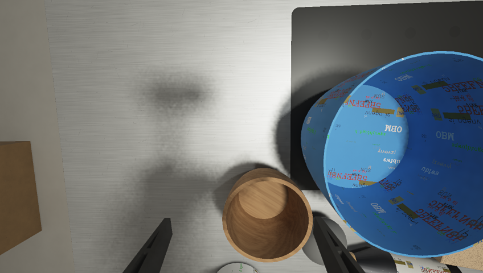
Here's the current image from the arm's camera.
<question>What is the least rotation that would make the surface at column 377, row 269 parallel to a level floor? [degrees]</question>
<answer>40</answer>
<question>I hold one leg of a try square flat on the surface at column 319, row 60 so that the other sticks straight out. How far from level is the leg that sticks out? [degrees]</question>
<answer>90</answer>
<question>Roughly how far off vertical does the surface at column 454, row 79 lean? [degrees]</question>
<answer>2</answer>
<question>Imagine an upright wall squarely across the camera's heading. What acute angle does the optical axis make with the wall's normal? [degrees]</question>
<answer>82</answer>
